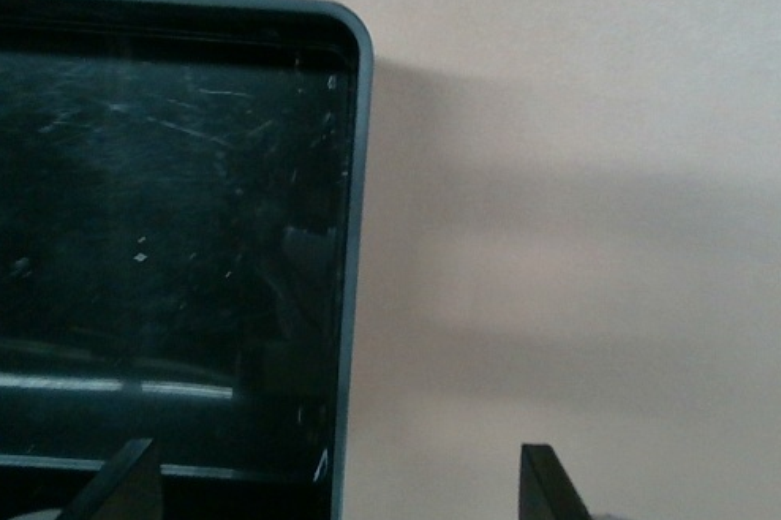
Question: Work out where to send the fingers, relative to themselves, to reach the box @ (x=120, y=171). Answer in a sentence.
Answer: You'd move 10.6 centimeters to the left, 7.6 centimeters up and 11.8 centimeters forward.

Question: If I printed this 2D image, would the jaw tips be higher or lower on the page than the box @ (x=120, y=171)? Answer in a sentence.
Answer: In the 2D image, the jaw tips appear lower than the box @ (x=120, y=171).

